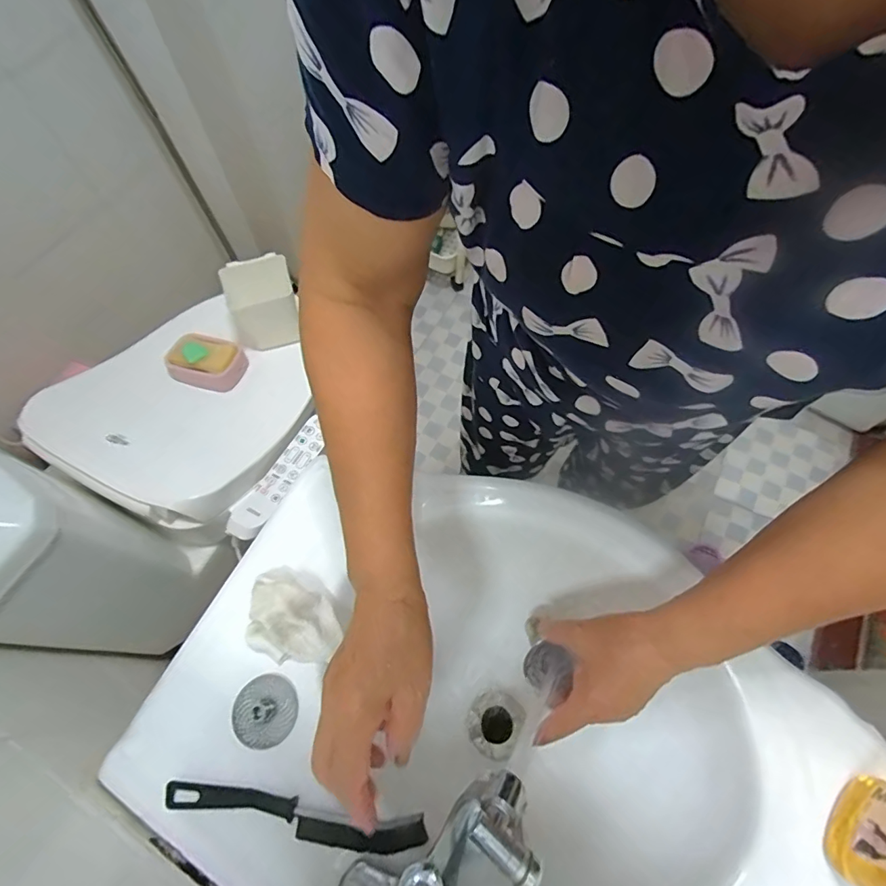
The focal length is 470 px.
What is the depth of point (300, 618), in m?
0.395
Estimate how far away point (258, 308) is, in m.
0.796
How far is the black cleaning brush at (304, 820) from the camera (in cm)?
36.8
